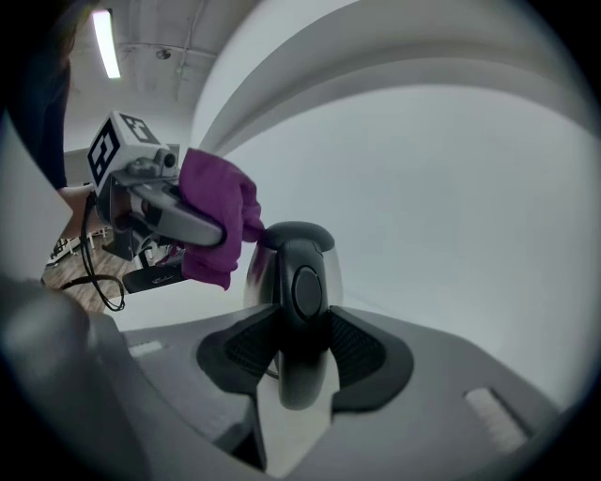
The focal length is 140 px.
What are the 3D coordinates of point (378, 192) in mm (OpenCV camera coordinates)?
(156, -94, 263)

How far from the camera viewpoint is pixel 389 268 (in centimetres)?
27.7

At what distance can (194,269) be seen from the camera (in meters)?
0.13

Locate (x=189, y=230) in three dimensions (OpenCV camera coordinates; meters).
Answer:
(-0.106, -0.007, 0.112)

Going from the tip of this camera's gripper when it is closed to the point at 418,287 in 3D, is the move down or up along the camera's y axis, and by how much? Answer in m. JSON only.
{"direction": "down", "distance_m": 0.049}

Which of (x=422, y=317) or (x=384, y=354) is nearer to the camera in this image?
(x=384, y=354)

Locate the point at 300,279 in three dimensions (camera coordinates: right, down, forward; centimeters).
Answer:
(-0.2, 3.2, 10.7)

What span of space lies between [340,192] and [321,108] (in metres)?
0.24

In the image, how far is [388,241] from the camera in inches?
10.59

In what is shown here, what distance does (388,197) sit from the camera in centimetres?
25.2

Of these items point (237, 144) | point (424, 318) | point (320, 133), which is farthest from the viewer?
point (237, 144)

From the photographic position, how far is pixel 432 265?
210mm

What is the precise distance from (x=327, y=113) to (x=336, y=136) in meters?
0.08

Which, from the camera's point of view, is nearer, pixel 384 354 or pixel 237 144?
pixel 384 354

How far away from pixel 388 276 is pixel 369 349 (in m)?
0.27

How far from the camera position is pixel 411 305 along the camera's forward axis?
9.70 inches

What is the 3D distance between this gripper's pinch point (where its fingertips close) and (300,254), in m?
0.04

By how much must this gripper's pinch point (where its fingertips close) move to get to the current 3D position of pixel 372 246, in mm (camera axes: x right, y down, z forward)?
(162, -34, 190)

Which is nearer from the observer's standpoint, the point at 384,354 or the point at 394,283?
the point at 384,354

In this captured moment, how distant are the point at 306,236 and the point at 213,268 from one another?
4.00 inches

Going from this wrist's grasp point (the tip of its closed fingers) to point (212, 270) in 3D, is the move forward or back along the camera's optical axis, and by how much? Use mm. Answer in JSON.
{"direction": "forward", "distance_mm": 26}

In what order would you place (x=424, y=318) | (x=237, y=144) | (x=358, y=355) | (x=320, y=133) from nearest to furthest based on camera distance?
(x=358, y=355) < (x=424, y=318) < (x=320, y=133) < (x=237, y=144)

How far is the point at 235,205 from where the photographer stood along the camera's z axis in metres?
0.13

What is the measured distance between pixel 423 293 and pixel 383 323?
0.26 metres

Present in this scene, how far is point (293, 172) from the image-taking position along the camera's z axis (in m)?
0.42

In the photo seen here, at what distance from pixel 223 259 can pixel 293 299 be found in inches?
3.25

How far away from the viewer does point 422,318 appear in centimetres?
22.9
